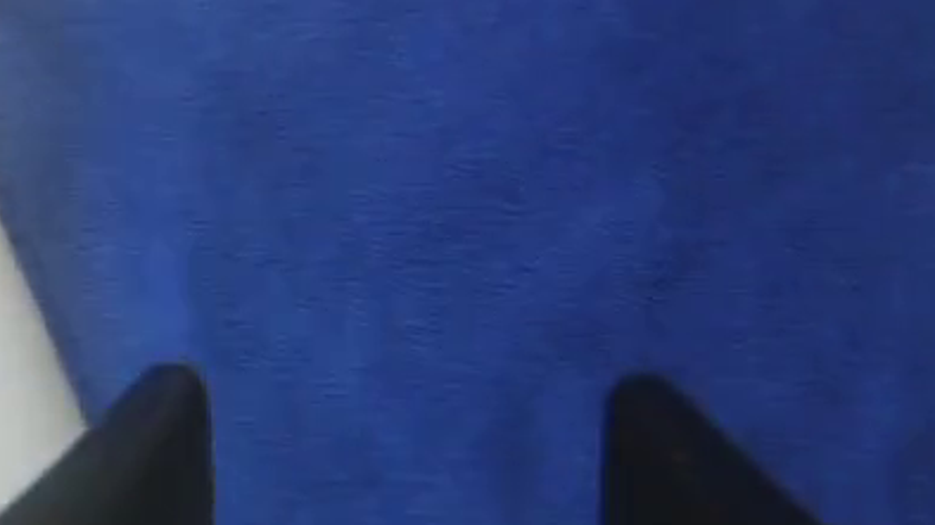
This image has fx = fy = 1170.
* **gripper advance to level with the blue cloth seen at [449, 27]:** 3 inches
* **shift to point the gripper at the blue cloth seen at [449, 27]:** Right by 0 inches / up by 1 inch
